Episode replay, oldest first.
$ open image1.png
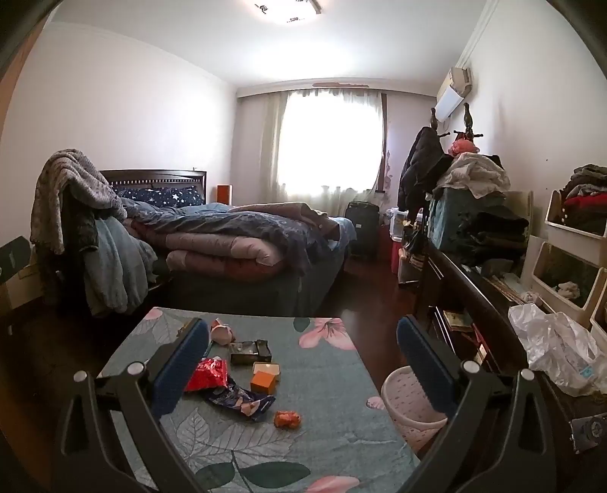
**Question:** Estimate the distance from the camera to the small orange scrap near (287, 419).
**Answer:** 293 millimetres

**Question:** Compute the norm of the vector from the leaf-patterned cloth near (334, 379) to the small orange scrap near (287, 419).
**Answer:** 146 millimetres

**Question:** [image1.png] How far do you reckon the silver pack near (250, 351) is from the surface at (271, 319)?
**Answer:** 176 millimetres

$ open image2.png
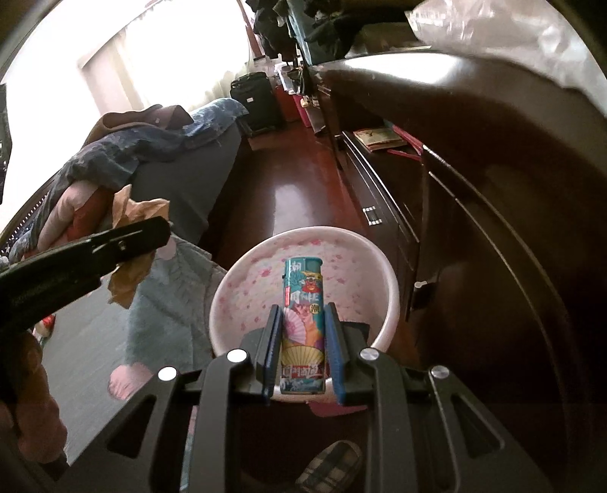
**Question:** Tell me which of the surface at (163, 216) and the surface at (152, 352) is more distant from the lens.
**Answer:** The surface at (152, 352)

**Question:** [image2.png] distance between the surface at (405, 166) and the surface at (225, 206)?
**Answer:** 1126 millimetres

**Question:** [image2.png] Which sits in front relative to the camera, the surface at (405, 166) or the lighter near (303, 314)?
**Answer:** The lighter near (303, 314)

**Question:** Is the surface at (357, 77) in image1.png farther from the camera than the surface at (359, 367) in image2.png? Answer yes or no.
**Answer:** Yes

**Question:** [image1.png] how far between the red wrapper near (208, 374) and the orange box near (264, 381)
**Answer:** 102 millimetres

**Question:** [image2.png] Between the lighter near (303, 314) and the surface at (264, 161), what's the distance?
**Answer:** 1857 millimetres

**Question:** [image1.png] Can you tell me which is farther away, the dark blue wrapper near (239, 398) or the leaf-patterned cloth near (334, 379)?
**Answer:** The leaf-patterned cloth

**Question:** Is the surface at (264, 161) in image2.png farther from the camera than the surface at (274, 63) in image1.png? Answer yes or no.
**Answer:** No

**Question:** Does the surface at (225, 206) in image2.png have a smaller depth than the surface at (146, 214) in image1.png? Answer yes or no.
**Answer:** No

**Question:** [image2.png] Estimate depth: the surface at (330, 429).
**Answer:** 446 millimetres

